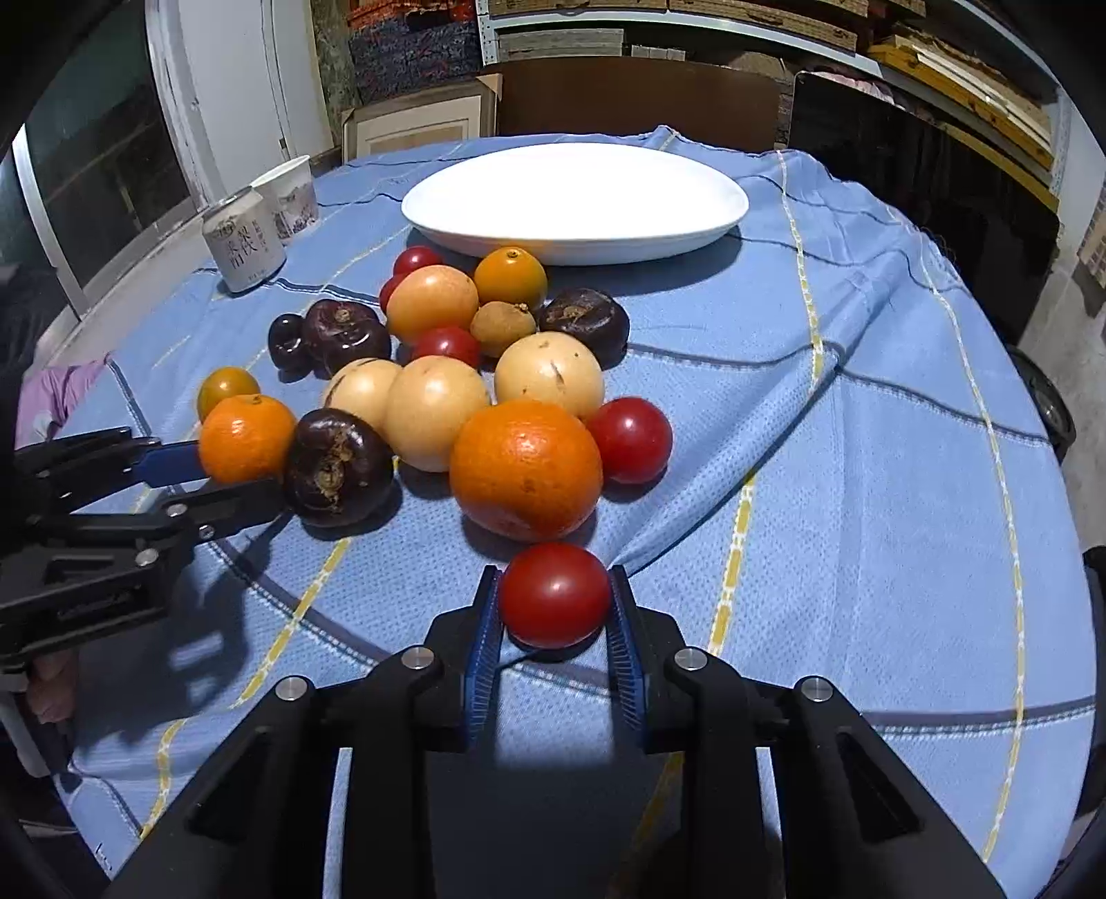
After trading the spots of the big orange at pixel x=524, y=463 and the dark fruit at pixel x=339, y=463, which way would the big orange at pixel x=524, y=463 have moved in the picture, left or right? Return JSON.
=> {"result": "left"}
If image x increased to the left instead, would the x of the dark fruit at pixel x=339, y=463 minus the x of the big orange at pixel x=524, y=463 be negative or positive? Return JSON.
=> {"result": "positive"}
